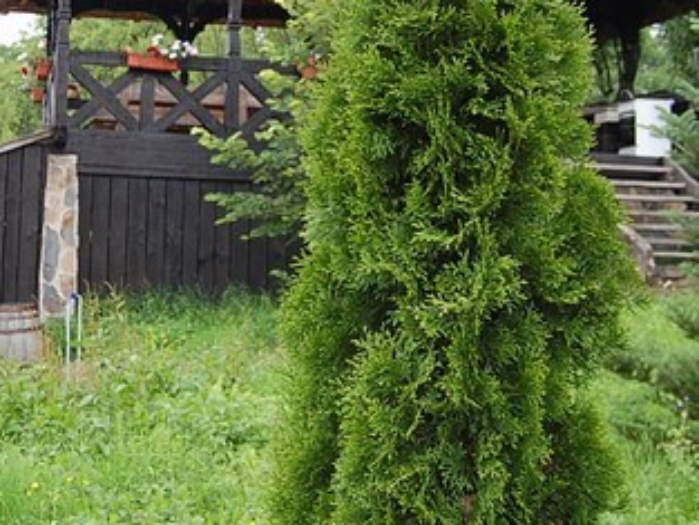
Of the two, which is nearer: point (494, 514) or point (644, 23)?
point (494, 514)

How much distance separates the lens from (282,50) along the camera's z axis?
518 inches

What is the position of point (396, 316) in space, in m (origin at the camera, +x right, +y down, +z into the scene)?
(0.08, 0.10, 2.06)

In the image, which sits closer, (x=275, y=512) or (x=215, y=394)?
(x=275, y=512)

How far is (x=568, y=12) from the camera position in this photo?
2180mm

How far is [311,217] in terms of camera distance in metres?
2.17

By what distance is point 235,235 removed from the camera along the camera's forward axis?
415 inches

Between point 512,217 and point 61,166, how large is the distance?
27.1ft

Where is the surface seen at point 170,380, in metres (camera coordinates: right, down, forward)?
(-1.10, 0.73, 6.65)

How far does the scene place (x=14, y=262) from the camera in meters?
9.73

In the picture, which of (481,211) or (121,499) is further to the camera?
(121,499)

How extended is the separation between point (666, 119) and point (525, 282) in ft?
10.8

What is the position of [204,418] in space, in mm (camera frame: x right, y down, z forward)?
(-772, 823, 5741)

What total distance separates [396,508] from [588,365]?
462 millimetres

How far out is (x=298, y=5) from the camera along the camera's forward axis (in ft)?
27.9

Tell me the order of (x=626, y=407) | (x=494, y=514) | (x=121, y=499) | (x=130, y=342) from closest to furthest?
(x=494, y=514)
(x=121, y=499)
(x=626, y=407)
(x=130, y=342)

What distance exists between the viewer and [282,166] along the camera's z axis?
8.94 m

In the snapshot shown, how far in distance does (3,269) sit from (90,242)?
853mm

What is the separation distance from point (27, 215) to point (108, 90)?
1.41 metres

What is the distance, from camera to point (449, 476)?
79.7 inches

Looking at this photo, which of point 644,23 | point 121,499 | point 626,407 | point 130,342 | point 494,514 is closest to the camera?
point 494,514

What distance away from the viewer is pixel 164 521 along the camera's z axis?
174 inches

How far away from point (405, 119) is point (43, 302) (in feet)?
26.7
